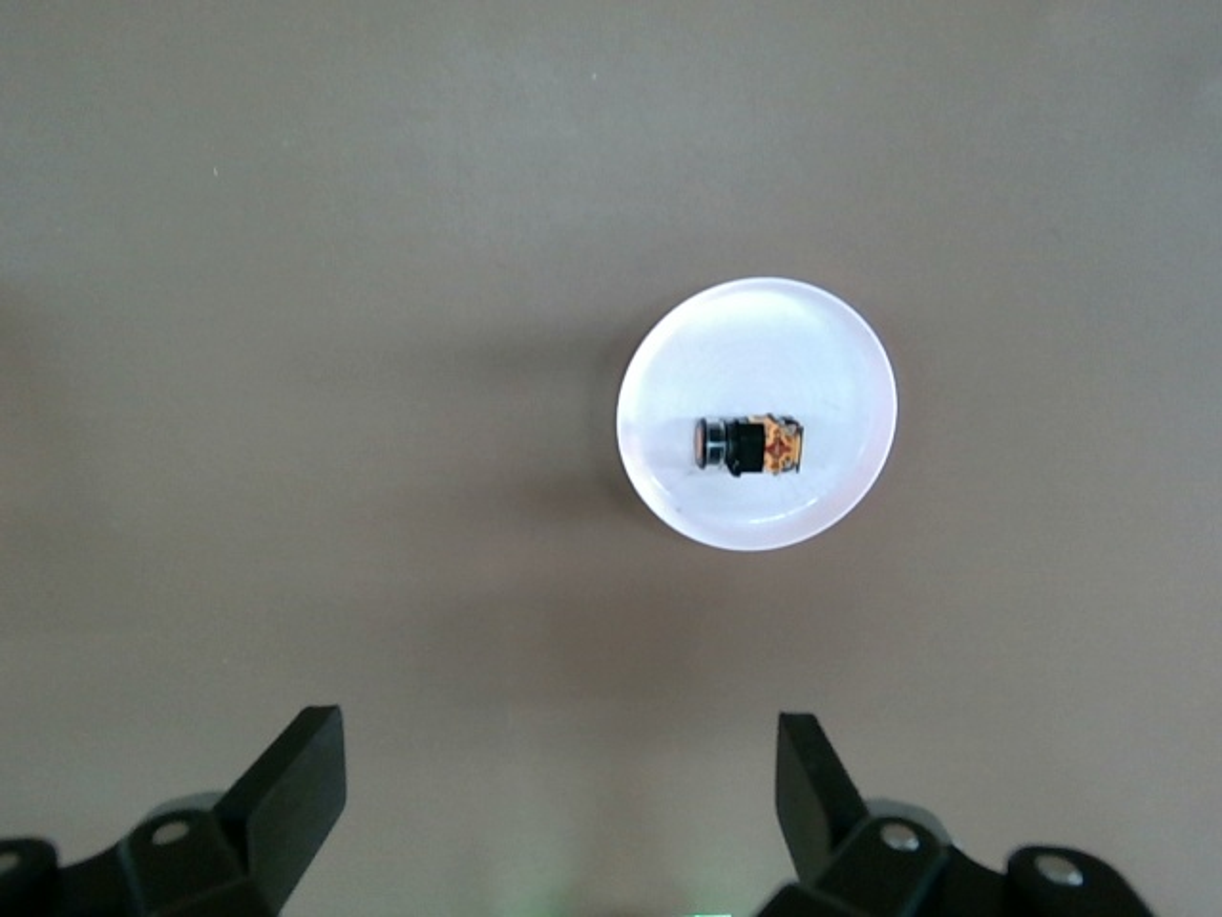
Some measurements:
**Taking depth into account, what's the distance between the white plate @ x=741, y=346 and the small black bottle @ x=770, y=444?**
roughly 0.067 metres

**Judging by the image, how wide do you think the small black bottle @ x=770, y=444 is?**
roughly 0.036 metres

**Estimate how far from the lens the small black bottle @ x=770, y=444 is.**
roughly 0.481 metres

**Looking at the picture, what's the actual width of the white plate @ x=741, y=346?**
roughly 0.187 metres

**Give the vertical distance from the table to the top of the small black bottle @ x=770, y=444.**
roughly 0.035 metres

